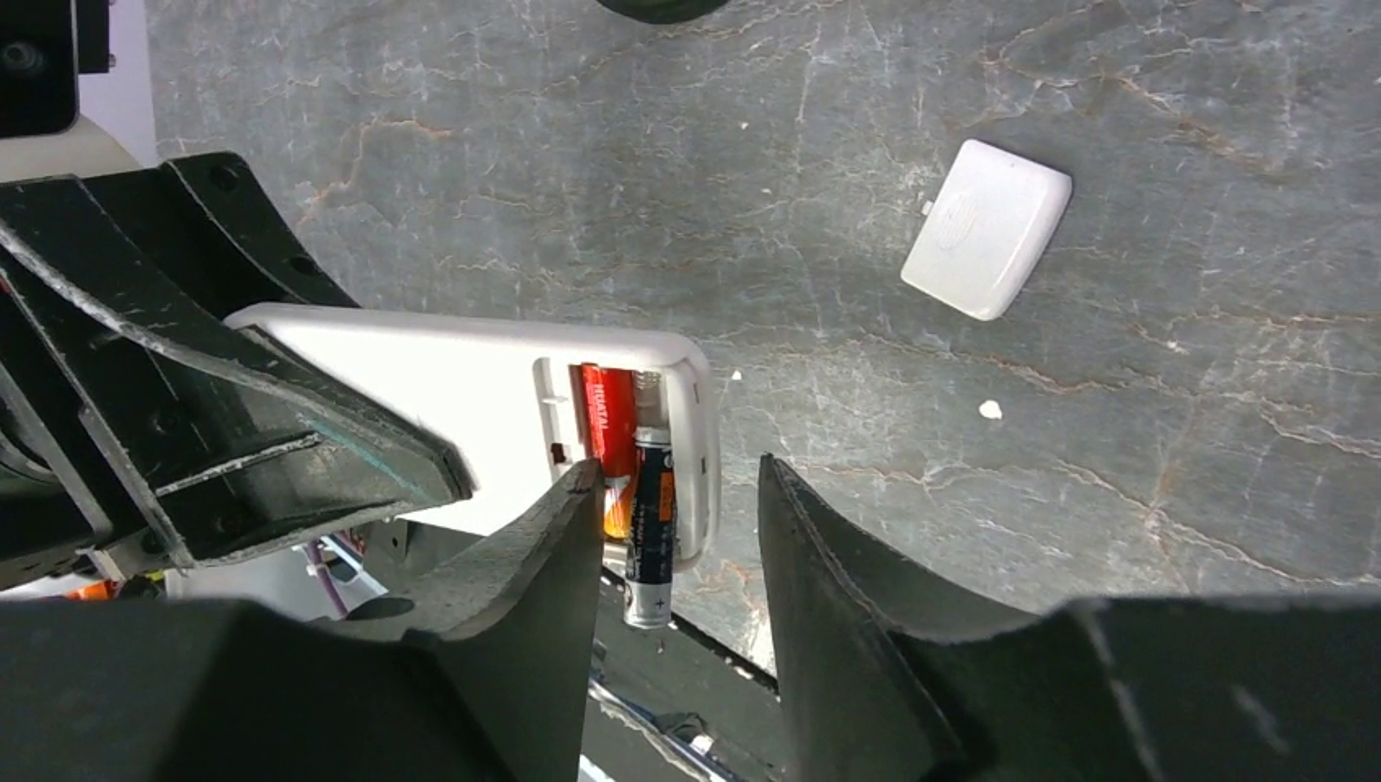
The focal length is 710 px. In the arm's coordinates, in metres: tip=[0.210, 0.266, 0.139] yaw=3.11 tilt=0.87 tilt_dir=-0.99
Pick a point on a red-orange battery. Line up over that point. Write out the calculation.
Red-orange battery: at (609, 427)
Going straight down, the gripper lands at: (688, 470)
Offset right in the image ≈ -0.014 m
Offset up in the image ≈ 0.010 m
Image right, in the arm's axes = (cos(yaw), sin(yaw)) = (cos(3.11), sin(3.11)) = (-1.000, 0.032)
Image up, in the arm's axes = (-sin(yaw), cos(yaw)) = (-0.032, -1.000)
Move = offset right × image right + offset up × image up = -0.014 × (-1.000, 0.032) + 0.010 × (-0.032, -1.000) = (0.014, -0.010) m
Goal = tip + move = (0.210, 0.266) + (0.014, -0.010) = (0.224, 0.256) m
Length of the move = √(0.014² + (-0.010)²) = 0.017 m
Lined up already (within 0.02 m)? 0.017 < 0.02, so yes
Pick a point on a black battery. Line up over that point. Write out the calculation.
Black battery: at (648, 538)
Going straight down, the gripper lands at: (688, 470)
Offset right in the image ≈ -0.005 m
Offset up in the image ≈ -0.013 m
Image right, in the arm's axes = (cos(yaw), sin(yaw)) = (cos(3.11), sin(3.11)) = (-1.000, 0.032)
Image up, in the arm's axes = (-sin(yaw), cos(yaw)) = (-0.032, -1.000)
Move = offset right × image right + offset up × image up = -0.005 × (-1.000, 0.032) + (-0.013) × (-0.032, -1.000) = (0.005, 0.013) m
Goal = tip + move = (0.210, 0.266) + (0.005, 0.013) = (0.215, 0.279) m
Length of the move = √(0.005² + 0.013²) = 0.014 m
Lined up already (within 0.02 m)? 0.014 < 0.02, so yes
